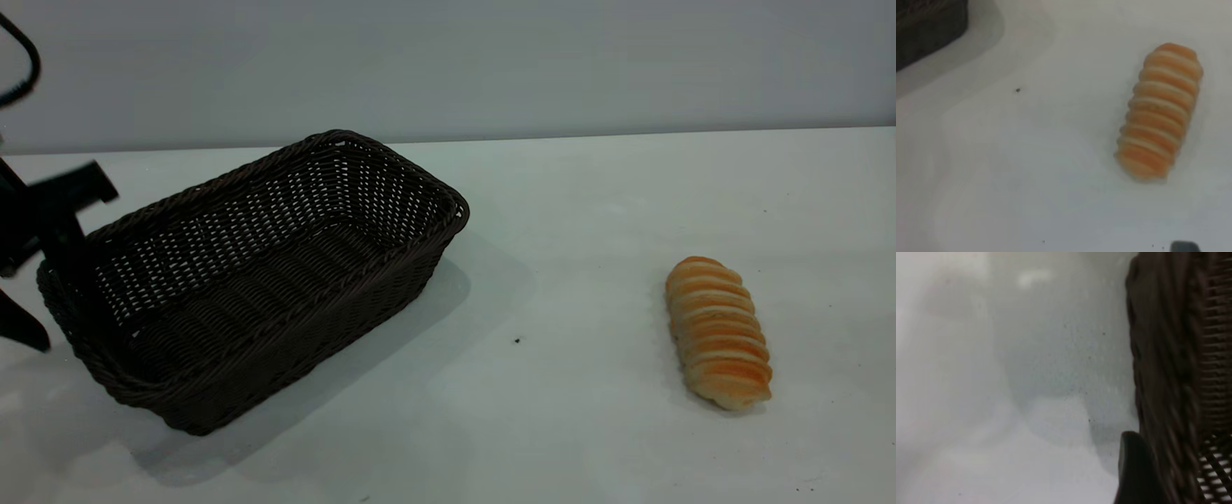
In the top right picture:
What is the distance between the camera and the basket at column 924, row 22? Spell it out. -> Eighteen inches
What's the real length of the bread at column 1159, row 122, longest dimension? Spell it out. -> Six inches
